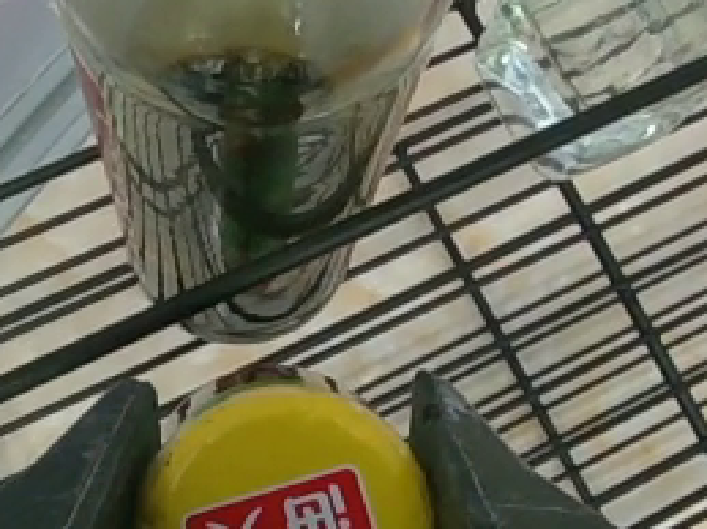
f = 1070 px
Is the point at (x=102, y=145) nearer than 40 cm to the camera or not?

yes

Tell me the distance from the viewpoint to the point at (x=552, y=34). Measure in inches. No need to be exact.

11 in

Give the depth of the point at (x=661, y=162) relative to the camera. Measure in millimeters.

495 mm

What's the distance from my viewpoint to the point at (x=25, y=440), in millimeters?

426 mm

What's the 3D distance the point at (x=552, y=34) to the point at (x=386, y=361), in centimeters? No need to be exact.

20 cm

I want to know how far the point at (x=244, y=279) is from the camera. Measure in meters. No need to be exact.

0.21 m

